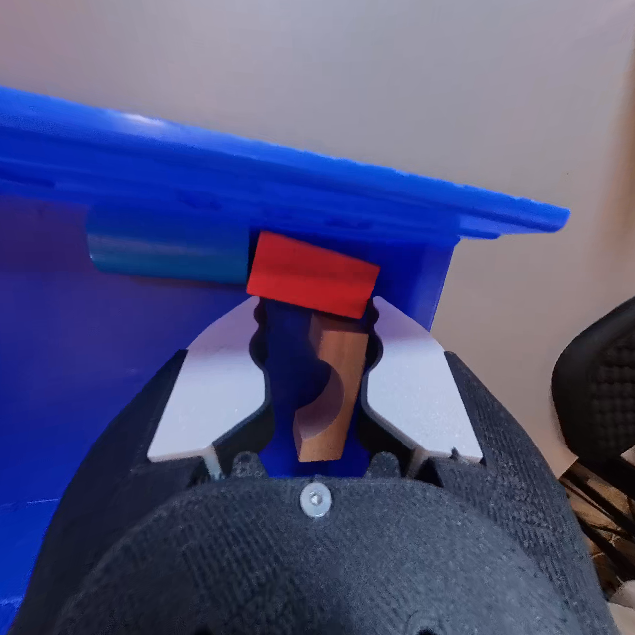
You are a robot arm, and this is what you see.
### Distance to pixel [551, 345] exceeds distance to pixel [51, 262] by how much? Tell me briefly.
100 mm farther.

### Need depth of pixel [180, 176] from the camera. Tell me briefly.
56 mm, roughly.

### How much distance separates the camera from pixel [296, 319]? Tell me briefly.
Somewhere near 167 mm.

